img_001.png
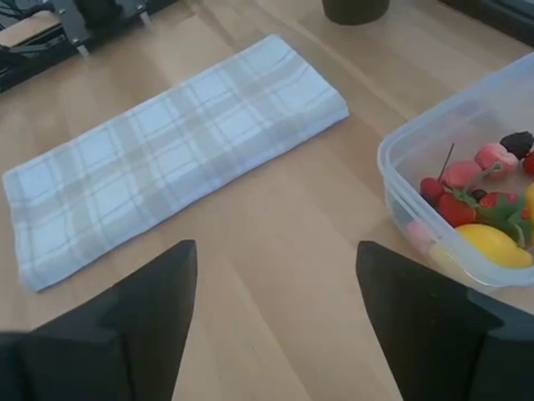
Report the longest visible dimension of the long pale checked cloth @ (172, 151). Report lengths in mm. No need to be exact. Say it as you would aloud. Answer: Three hundred fifty-seven millimetres.
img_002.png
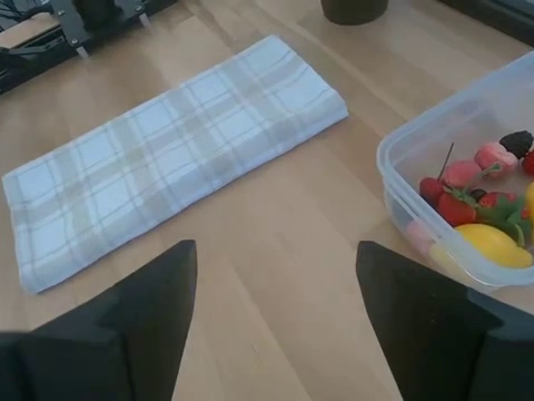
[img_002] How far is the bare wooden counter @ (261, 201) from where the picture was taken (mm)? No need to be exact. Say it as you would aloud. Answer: Three hundred forty-seven millimetres.
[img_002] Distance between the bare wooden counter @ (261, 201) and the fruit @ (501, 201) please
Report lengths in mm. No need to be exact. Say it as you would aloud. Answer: One hundred ninety-three millimetres.
